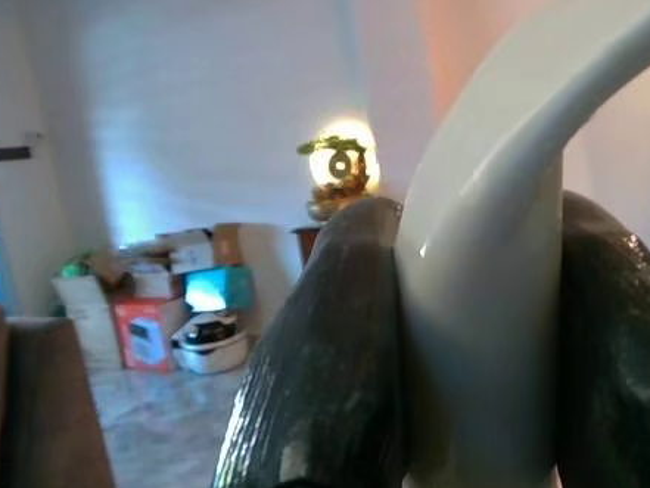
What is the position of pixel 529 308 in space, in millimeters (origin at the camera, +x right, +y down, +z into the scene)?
(22, 7, 63)

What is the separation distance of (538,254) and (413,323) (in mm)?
16

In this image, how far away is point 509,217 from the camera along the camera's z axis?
0.193 feet

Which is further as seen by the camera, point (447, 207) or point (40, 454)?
point (40, 454)

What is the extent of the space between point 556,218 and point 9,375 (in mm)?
1040

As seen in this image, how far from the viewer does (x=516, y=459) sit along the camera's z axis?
0.071m

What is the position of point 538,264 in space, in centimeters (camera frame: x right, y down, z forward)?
(2.3, 0.2, 6.1)

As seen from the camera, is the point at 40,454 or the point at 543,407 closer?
the point at 543,407

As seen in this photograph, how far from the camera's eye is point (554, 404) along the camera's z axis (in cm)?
6.9

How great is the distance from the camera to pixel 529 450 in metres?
0.071

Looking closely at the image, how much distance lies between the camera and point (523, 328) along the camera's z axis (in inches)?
2.51

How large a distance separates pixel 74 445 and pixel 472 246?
1059 millimetres

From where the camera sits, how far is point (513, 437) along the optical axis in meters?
0.069

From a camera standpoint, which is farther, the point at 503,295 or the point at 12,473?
the point at 12,473

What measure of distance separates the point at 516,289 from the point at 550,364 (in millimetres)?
12

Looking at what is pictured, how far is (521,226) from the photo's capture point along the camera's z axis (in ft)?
0.194

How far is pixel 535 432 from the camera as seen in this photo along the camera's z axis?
2.76 inches

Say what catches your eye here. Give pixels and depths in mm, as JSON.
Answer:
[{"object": "handle", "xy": [497, 238], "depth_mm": 59}]
